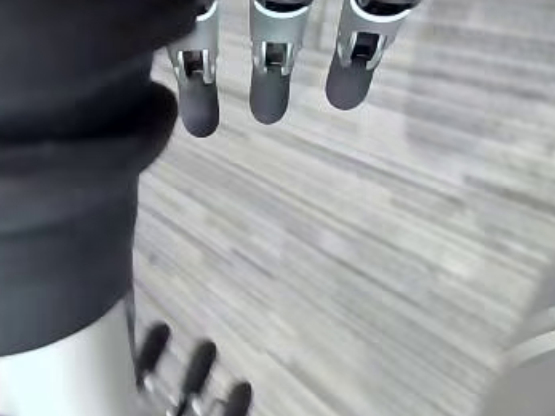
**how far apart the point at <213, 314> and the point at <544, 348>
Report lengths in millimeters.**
The distance from the point at <213, 314> to the point at <544, 348> is 1138 mm.

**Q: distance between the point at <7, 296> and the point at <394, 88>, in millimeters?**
From the point at <7, 296> to the point at <394, 88> it is 697 mm.

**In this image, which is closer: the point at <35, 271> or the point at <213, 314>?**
Depth-wise, of the point at <35, 271> and the point at <213, 314>, the nearer is the point at <35, 271>.

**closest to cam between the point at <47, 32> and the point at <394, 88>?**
Of the point at <47, 32> and the point at <394, 88>, the one in front from the camera's view is the point at <47, 32>.

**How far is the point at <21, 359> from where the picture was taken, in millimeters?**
The photo places the point at <21, 359> at a depth of 125 mm.

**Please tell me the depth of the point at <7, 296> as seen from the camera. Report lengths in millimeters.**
In camera coordinates, the point at <7, 296> has a depth of 106 mm.

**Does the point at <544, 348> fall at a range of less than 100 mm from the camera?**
Nope.

